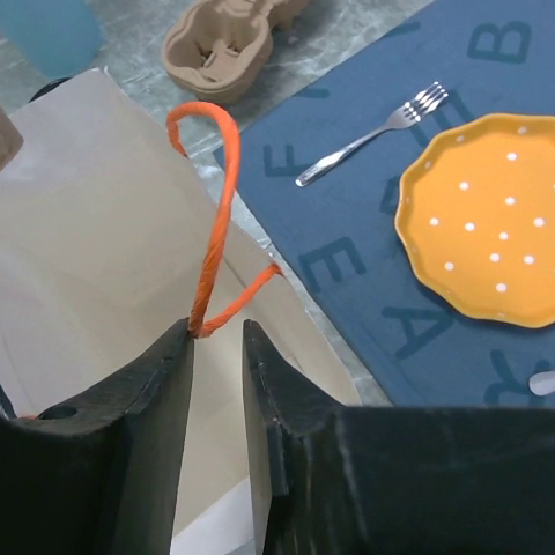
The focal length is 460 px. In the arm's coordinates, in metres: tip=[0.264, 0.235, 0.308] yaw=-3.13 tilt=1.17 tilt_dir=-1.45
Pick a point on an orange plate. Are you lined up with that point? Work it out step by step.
Orange plate: at (507, 220)
Where the gripper would land, going straight down: (306, 379)
Gap right in the image ≈ 0.185 m
Gap up in the image ≈ 0.137 m
Image right, in the arm's axes = (cos(yaw), sin(yaw)) = (cos(-3.13), sin(-3.13)) = (-1.000, -0.012)
Image up, in the arm's axes = (-sin(yaw), cos(yaw)) = (0.012, -1.000)
Move = gap right × image right + gap up × image up = 0.185 × (-1.000, -0.012) + 0.137 × (0.012, -1.000) = (-0.183, -0.139) m
New position = tip + move = (0.264, 0.235) + (-0.183, -0.139) = (0.081, 0.096) m
Distance to move = √((-0.183)² + (-0.139)²) = 0.230 m
Lined up (within 0.02 m)? 0.230 ≥ 0.02, so no
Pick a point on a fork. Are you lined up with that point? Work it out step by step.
Fork: at (397, 120)
Where the gripper would land, going straight down: (306, 379)
Gap right in the image ≈ 0.101 m
Gap up in the image ≈ 0.254 m
Image right, in the arm's axes = (cos(yaw), sin(yaw)) = (cos(-3.13), sin(-3.13)) = (-1.000, -0.012)
Image up, in the arm's axes = (-sin(yaw), cos(yaw)) = (0.012, -1.000)
Move = gap right × image right + gap up × image up = 0.101 × (-1.000, -0.012) + 0.254 × (0.012, -1.000) = (-0.098, -0.255) m
New position = tip + move = (0.264, 0.235) + (-0.098, -0.255) = (0.166, -0.020) m
Distance to move = √((-0.098)² + (-0.255)²) = 0.273 m
Lined up (within 0.02 m)? 0.273 ≥ 0.02, so no
